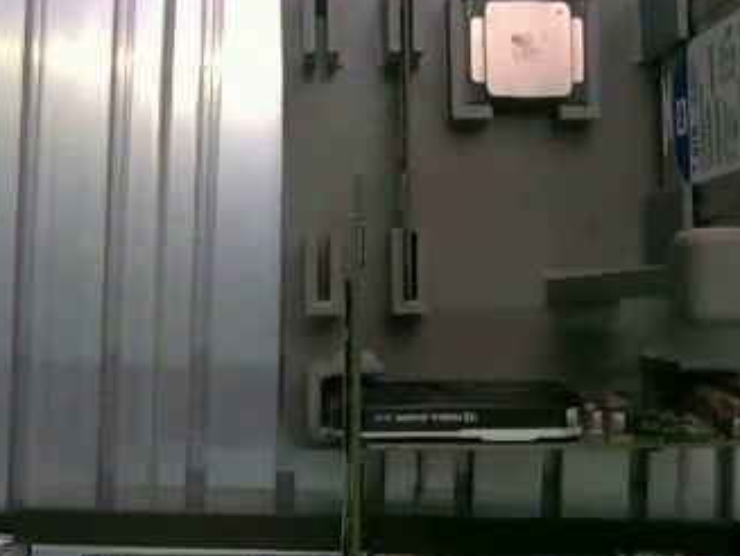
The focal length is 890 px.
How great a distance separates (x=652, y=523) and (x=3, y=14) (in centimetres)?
36.5

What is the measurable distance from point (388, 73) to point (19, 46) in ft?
0.54

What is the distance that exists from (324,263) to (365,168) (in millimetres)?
47

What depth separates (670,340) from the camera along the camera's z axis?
406 millimetres

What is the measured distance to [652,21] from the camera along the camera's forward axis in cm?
39.9

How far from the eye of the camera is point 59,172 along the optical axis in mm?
390

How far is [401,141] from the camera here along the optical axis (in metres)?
0.40

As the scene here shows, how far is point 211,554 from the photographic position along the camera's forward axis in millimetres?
372

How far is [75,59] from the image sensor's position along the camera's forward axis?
1.290 feet

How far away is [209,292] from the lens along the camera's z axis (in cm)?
39.3

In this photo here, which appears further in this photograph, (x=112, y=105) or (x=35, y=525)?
(x=112, y=105)

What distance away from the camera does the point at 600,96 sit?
16.06 inches

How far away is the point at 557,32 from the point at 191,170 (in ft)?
0.56

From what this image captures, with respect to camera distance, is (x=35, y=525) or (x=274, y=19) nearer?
(x=35, y=525)

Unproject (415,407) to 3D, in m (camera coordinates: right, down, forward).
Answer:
(0.016, 0.047, 0.322)

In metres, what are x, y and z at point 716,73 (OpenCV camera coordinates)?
(0.134, -0.080, 0.356)
